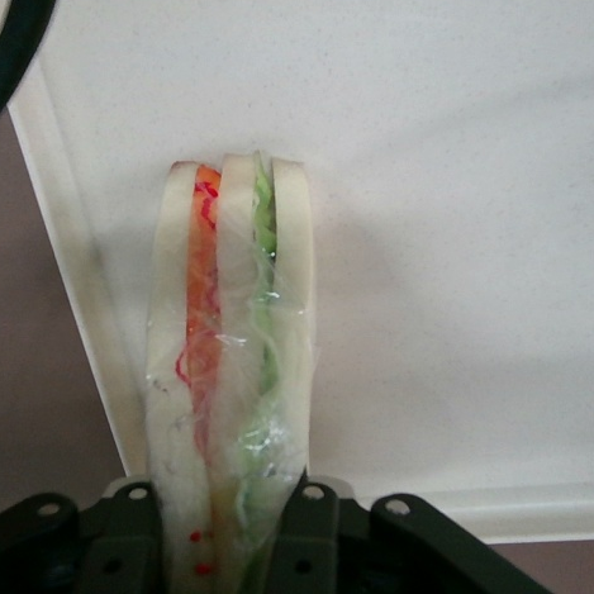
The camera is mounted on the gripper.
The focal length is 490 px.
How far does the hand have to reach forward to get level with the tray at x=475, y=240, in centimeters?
Approximately 2.4 cm.
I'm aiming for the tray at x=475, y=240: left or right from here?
Right.
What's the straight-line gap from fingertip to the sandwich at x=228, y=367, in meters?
Approximately 0.064 m.
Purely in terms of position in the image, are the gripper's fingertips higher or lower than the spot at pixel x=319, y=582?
Higher.
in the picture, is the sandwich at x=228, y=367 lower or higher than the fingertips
Higher.
